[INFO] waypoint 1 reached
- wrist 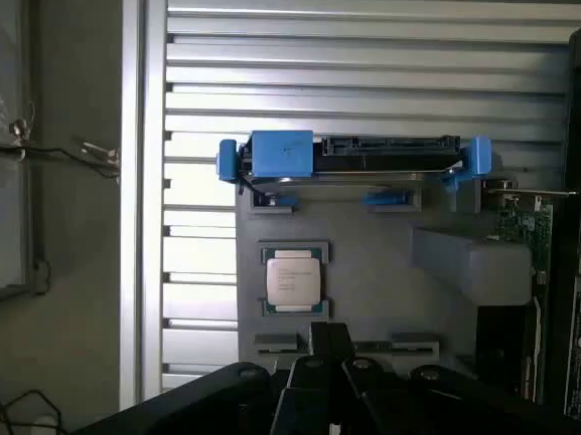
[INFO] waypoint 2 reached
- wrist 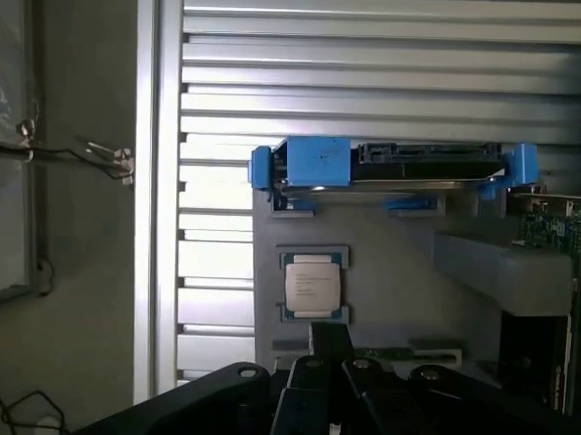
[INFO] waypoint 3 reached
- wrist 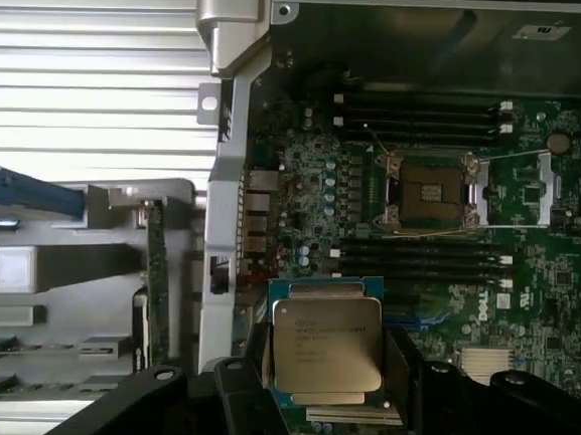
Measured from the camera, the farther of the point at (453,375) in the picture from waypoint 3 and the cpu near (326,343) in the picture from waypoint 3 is the cpu near (326,343) in the picture from waypoint 3.
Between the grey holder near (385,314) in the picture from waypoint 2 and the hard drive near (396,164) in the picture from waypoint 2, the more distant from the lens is the grey holder.
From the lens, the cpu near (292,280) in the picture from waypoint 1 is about 31cm away.
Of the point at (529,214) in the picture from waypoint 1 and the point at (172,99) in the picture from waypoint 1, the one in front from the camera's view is the point at (529,214) in the picture from waypoint 1.
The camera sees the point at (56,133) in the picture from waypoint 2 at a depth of 113cm.
